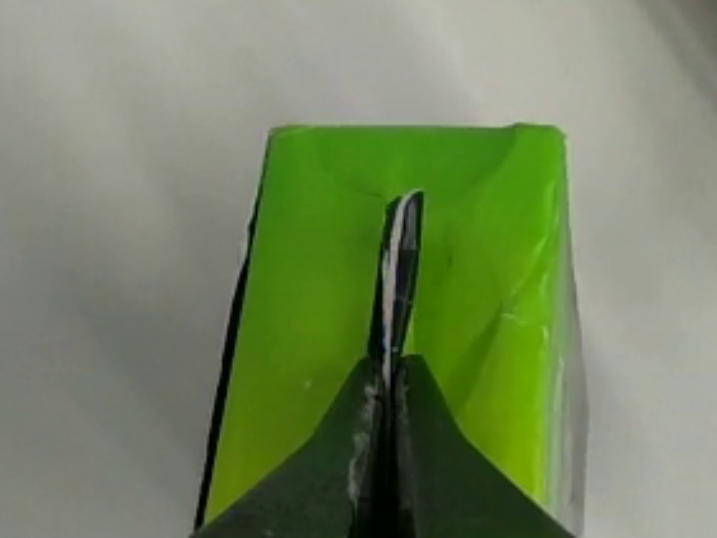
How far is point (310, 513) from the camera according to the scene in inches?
3.48

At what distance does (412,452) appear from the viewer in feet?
0.34

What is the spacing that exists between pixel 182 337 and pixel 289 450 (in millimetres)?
158

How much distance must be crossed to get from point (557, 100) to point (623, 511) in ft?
0.55

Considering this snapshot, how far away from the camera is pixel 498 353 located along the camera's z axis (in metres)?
0.15

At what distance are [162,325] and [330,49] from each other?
12.3cm

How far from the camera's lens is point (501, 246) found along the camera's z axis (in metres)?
0.16

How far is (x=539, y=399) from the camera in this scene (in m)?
0.15

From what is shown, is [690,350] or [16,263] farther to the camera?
[690,350]

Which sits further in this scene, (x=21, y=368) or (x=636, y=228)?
(x=636, y=228)

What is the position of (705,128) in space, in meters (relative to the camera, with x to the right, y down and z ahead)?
(0.161, -0.065, 0.458)

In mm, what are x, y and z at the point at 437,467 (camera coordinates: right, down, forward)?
(8, 20, 99)

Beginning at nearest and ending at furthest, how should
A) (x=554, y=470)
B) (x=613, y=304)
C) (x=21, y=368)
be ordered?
(x=554, y=470)
(x=21, y=368)
(x=613, y=304)

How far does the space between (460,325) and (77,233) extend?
0.564 ft

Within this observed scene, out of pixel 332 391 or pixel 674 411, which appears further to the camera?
pixel 674 411

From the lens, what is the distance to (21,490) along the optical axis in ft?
0.88

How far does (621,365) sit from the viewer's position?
0.39m

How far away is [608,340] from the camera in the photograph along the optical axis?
1.286 feet

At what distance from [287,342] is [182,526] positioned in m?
0.15

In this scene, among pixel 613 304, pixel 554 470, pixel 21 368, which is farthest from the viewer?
pixel 613 304

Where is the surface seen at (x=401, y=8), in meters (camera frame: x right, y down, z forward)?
(0.017, -0.100, 0.383)

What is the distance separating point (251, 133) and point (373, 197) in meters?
0.17

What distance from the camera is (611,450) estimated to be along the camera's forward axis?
1.239ft
